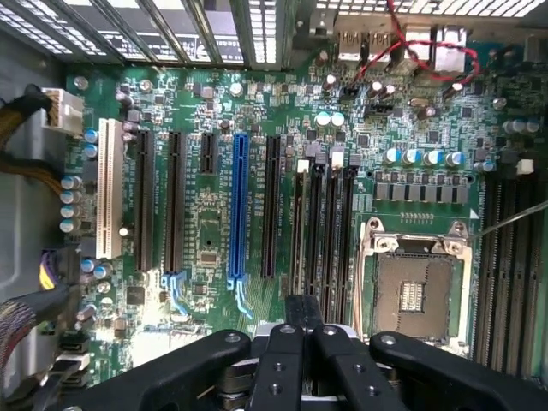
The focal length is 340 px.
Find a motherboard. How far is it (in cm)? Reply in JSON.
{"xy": [227, 193], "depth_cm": 21.5}
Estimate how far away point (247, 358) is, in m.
0.10
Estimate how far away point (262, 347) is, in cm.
10.7
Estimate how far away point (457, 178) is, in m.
0.22
